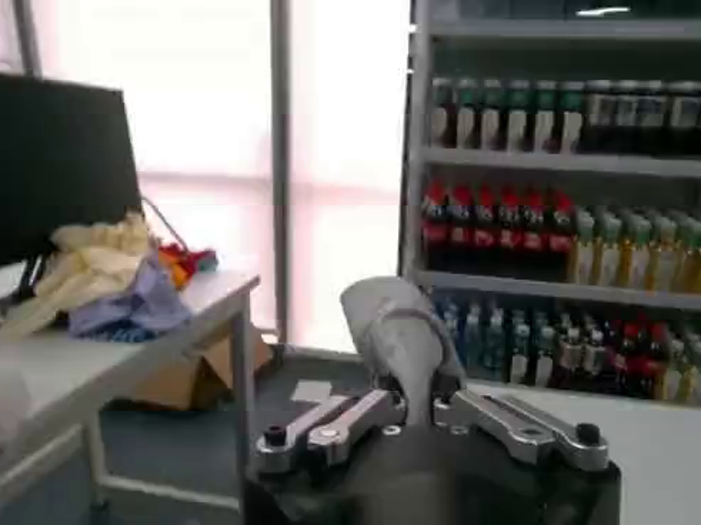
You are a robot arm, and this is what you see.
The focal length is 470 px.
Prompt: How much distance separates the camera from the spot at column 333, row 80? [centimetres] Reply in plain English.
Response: Along the camera's viewing axis, the spot at column 333, row 80 is 197.4 cm out.

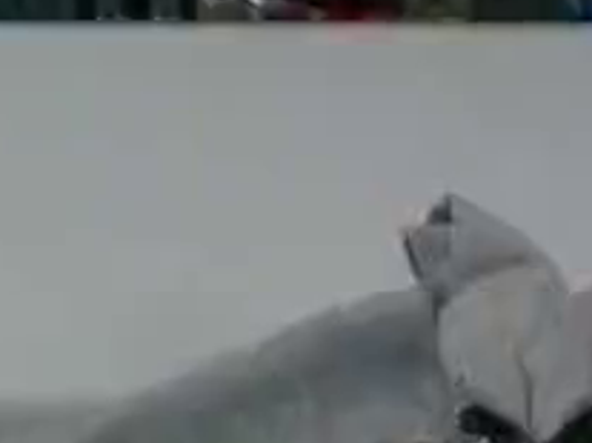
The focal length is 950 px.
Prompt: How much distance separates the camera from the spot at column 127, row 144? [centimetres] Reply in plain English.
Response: Along the camera's viewing axis, the spot at column 127, row 144 is 46.7 cm out.

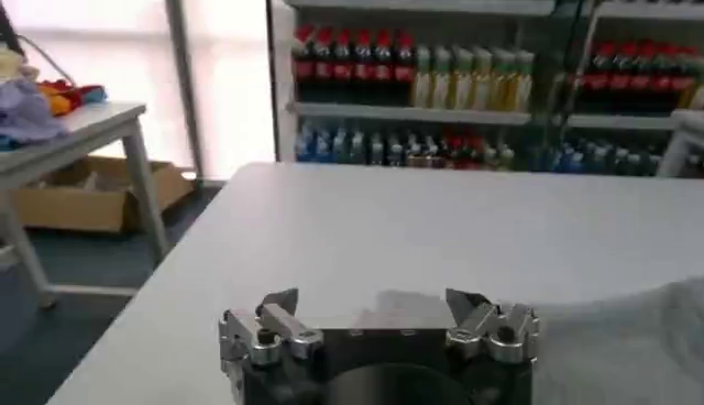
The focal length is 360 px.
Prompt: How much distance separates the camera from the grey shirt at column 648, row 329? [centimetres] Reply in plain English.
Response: Along the camera's viewing axis, the grey shirt at column 648, row 329 is 30.9 cm out.

